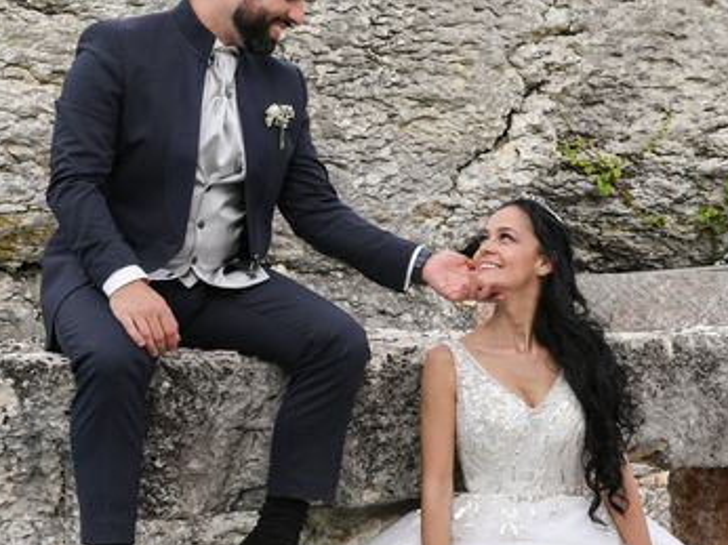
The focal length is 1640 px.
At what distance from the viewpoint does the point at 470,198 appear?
20.5ft

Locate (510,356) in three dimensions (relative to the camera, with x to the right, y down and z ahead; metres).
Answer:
(0.40, 0.23, 4.44)

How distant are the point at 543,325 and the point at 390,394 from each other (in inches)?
19.1

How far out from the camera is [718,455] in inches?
187

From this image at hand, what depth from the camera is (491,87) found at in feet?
20.5

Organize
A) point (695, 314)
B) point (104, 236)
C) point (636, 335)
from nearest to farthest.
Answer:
point (104, 236) < point (636, 335) < point (695, 314)

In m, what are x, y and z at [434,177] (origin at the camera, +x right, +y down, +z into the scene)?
(0.27, -0.36, 6.20)

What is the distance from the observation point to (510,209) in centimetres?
448

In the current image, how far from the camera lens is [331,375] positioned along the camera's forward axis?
3.98 meters

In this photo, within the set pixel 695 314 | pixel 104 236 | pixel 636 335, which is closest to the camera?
pixel 104 236

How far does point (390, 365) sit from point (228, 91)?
0.82m

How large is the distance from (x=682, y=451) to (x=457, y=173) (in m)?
1.86

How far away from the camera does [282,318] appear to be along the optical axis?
160 inches

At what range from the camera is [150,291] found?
3.77 m

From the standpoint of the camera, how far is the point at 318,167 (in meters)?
4.47

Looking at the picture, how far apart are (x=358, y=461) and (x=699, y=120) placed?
9.19 ft

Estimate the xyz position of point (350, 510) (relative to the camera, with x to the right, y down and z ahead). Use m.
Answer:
(-0.04, 0.67, 4.59)

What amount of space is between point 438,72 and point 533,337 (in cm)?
192

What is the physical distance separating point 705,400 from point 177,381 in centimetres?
160

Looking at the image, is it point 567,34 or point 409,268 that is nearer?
point 409,268

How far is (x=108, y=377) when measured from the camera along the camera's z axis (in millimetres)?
3686

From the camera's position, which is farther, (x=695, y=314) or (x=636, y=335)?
(x=695, y=314)

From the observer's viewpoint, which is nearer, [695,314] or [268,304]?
[268,304]
